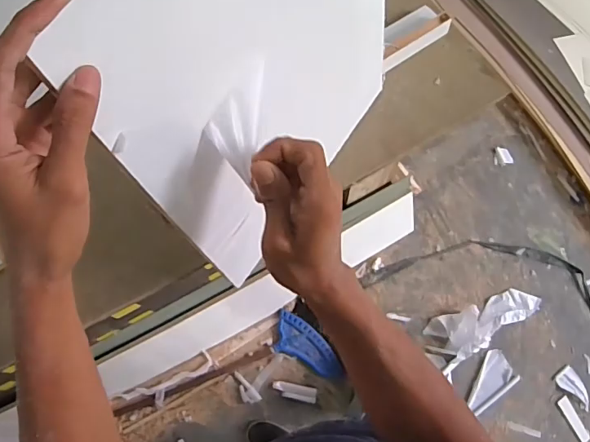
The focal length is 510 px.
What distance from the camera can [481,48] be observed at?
160.1cm

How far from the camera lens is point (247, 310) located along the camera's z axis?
53.26 inches

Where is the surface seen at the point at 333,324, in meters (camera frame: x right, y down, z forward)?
(0.032, 0.086, 0.414)

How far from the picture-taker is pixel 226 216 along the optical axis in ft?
1.671

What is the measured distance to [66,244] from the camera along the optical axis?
0.831ft

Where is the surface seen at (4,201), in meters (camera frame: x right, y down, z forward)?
(-0.148, -0.009, 0.227)

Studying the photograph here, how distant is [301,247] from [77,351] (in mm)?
176

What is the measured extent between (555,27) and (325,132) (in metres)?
1.466

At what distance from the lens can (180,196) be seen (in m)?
0.418

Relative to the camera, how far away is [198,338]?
133.5cm

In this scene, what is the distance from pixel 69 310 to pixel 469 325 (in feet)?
4.119

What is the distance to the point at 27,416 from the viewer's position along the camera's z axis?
0.288 meters

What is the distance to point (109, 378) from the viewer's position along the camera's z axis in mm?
1295

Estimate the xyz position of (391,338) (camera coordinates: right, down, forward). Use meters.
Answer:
(0.080, 0.096, 0.403)

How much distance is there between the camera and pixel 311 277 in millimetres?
389
